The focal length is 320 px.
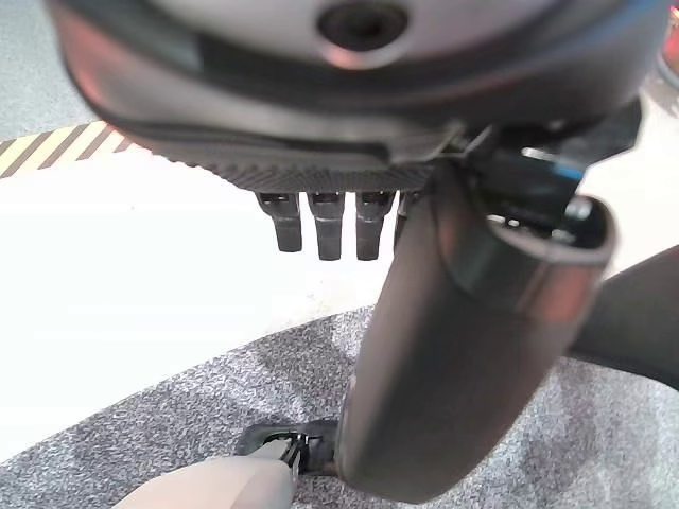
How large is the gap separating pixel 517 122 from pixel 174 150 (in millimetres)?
62

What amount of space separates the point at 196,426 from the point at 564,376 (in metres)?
0.600

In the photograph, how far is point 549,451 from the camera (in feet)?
1.682

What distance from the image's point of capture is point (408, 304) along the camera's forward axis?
6.7 centimetres

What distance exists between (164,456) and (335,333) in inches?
10.91

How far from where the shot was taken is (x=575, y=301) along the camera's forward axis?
0.055 meters

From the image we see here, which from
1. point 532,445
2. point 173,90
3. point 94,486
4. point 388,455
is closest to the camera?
point 173,90

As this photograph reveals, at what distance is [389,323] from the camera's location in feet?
0.240

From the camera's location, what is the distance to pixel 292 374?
0.469m

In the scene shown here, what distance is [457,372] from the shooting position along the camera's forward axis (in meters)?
0.065

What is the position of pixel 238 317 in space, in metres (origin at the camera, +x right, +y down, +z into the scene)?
(-0.174, 0.075, 0.483)

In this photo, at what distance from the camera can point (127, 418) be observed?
16.85 inches

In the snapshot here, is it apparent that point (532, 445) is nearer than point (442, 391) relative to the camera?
No

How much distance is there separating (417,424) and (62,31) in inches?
3.81

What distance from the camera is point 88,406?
1.395ft

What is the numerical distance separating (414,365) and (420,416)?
0.015 meters

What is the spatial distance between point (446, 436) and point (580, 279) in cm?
4.7

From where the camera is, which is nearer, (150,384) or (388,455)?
(388,455)

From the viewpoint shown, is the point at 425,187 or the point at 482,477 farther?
the point at 482,477

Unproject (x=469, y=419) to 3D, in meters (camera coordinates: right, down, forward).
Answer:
(0.026, 0.034, 0.071)

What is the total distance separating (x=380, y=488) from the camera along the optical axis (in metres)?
0.092

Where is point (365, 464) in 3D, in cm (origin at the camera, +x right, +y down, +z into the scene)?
(0.4, 5.6, 9.0)

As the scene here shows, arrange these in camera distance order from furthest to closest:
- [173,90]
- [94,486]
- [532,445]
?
[532,445] > [94,486] > [173,90]
